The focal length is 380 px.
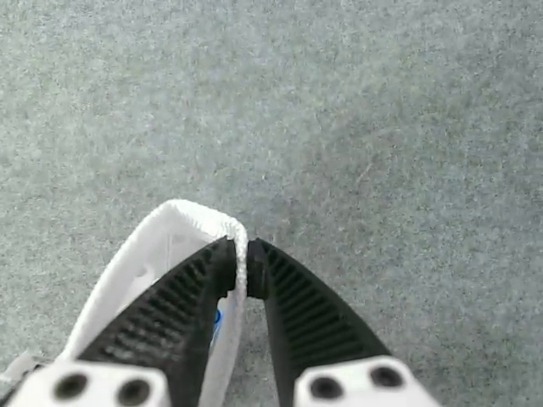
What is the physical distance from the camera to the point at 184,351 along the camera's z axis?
0.084 m

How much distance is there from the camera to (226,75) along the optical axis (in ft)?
0.942

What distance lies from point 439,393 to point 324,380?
24.1cm

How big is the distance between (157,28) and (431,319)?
292mm

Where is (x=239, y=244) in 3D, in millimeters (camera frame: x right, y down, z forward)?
(-10, 17, 141)

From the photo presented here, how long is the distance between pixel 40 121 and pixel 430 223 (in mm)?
306

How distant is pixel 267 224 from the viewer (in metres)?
0.282

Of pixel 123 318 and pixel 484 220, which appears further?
pixel 484 220

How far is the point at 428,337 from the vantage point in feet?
0.879

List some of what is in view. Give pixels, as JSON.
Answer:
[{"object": "pouch", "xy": [162, 246]}]

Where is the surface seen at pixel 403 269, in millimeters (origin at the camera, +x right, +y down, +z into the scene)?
(95, 49, 270)

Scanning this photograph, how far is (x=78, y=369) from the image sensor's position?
7.4 cm

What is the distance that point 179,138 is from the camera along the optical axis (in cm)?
29.1

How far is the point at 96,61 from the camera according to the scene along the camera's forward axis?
301 millimetres

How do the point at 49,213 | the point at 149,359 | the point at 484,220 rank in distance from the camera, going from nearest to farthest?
the point at 149,359, the point at 484,220, the point at 49,213

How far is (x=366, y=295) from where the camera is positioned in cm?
27.3

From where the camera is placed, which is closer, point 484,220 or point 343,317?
point 343,317

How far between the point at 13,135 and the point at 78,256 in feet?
0.365
